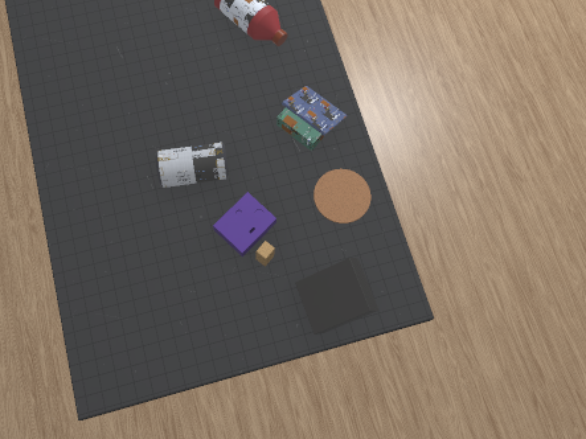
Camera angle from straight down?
17°
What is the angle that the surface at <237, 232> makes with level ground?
0°
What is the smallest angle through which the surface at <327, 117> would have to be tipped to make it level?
31°
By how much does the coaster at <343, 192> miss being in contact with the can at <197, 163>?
6.2 inches
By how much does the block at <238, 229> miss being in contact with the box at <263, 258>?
0.7 inches
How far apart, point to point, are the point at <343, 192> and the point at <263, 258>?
8.0 inches
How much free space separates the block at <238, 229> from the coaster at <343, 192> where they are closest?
3.1 inches
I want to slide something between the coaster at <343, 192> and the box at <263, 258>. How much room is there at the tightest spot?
4.5 inches
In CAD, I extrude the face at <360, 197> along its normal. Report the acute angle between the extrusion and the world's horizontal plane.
90°
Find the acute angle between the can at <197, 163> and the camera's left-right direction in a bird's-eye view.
10°
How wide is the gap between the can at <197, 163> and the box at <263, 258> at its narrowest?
5.5 inches
